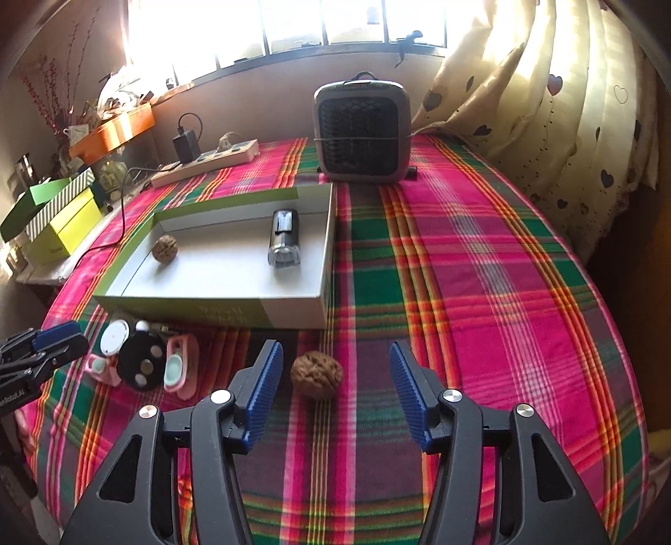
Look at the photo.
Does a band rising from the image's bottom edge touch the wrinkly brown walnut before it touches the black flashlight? yes
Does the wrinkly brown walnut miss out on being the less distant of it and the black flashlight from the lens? no
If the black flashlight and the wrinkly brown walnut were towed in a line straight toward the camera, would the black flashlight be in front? no
